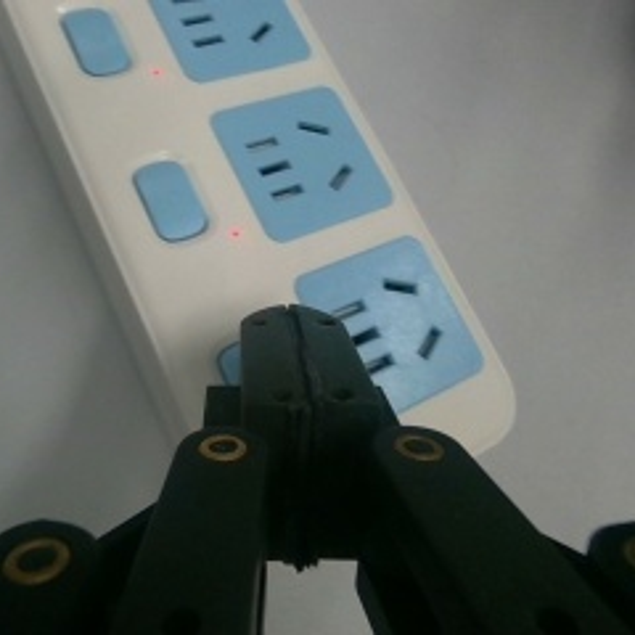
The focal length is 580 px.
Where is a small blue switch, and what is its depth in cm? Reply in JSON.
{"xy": [99, 46], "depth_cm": 12.9}
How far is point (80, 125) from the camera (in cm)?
12.3
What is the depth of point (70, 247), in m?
0.141
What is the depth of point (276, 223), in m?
0.125
